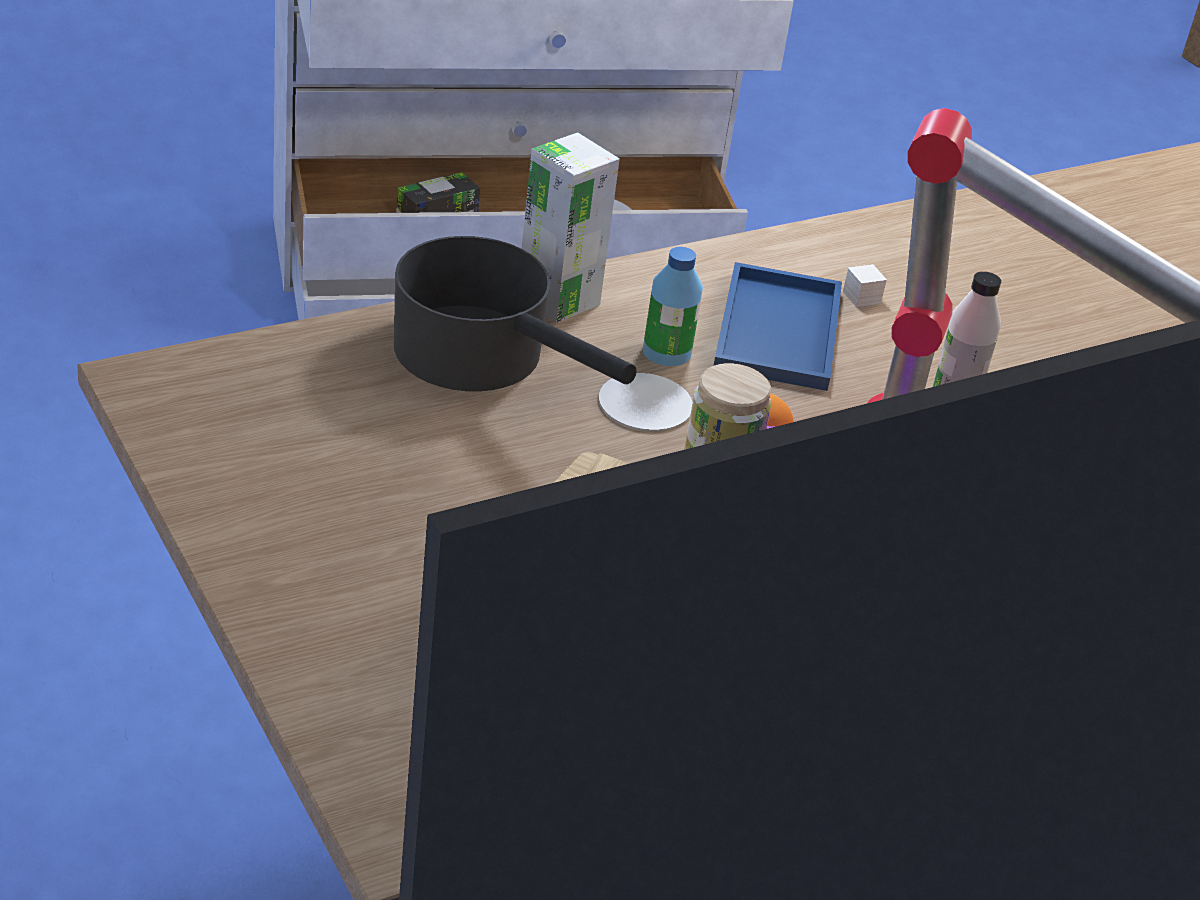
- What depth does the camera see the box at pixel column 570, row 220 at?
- 214 cm.
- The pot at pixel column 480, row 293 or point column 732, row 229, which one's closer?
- The pot at pixel column 480, row 293.
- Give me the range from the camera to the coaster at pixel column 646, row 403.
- 211 cm.
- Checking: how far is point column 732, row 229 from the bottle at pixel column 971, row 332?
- 149 cm.
